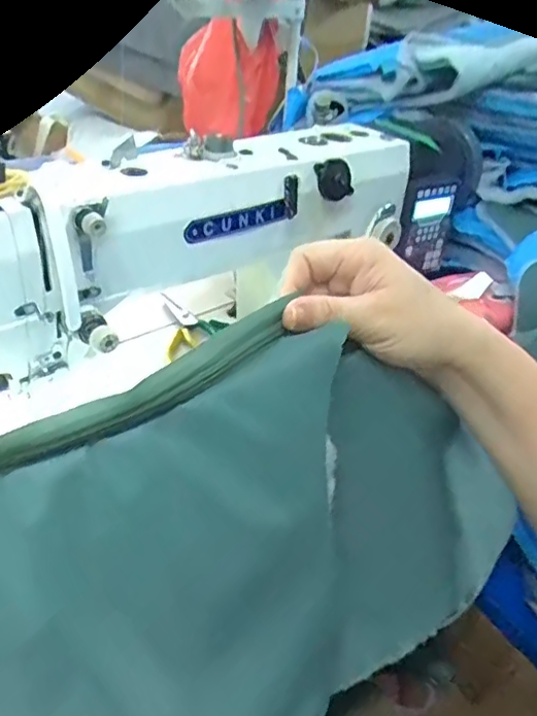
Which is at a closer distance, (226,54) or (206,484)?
(206,484)

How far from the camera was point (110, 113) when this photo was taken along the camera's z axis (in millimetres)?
2146

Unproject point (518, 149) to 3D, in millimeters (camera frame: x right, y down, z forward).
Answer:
(354, -294, 870)

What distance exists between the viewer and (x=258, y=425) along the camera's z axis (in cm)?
31.1

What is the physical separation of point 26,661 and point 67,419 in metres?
0.103

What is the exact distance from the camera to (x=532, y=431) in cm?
35.1

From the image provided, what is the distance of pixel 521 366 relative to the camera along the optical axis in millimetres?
348

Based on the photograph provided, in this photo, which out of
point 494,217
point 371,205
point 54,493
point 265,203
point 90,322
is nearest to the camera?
point 54,493

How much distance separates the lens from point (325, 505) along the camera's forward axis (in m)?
0.338

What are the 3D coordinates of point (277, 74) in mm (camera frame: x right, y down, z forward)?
(15, -466, 1012)

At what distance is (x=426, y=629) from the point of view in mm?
444

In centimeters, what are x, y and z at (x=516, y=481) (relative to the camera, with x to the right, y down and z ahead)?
(15.0, 7.5, 36.9)

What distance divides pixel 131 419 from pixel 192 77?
87.9cm

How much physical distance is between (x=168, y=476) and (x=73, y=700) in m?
0.108

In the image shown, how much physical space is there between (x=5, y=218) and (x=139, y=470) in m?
0.224

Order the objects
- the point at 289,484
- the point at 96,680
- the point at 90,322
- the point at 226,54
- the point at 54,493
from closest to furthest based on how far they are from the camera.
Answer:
1. the point at 54,493
2. the point at 96,680
3. the point at 289,484
4. the point at 90,322
5. the point at 226,54

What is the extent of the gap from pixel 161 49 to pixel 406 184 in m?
1.533

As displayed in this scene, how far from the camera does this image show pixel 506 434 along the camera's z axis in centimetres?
35.4

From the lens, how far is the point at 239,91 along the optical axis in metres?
0.983

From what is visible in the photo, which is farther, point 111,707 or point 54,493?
point 111,707

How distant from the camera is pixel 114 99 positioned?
83.04 inches

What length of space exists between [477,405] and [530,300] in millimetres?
452

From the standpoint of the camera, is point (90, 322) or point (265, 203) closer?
point (90, 322)
